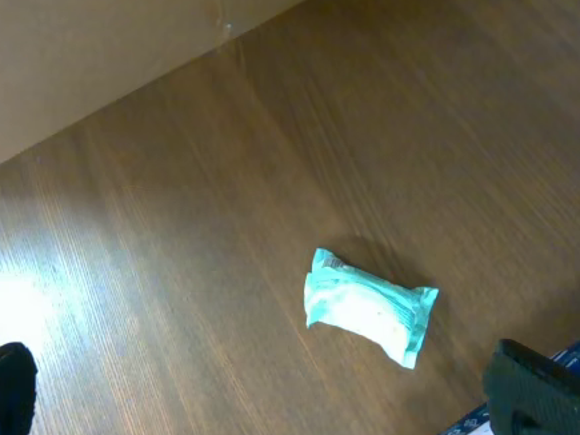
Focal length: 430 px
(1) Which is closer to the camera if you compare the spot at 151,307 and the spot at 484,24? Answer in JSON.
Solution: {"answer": "spot at 151,307"}
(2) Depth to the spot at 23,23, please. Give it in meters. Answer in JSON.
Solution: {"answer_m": 0.386}
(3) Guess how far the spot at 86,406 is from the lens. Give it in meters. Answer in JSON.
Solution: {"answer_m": 0.418}
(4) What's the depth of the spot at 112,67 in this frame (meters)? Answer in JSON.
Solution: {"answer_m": 0.486}
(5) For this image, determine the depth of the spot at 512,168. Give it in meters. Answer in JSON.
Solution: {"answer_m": 0.463}
